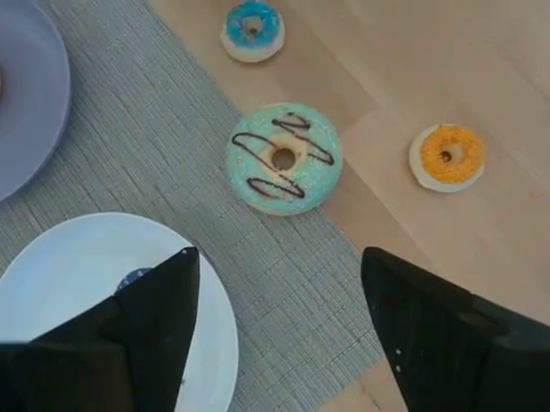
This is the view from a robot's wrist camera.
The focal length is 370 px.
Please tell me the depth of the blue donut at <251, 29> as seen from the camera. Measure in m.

0.289 m.

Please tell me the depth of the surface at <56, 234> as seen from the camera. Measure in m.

0.272 m.

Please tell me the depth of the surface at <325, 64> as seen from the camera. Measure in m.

0.293 m.

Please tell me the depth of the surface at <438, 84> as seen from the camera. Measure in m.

0.286 m.

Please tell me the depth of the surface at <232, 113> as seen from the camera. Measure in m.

0.293 m.

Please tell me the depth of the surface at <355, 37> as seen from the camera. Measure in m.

0.294 m.

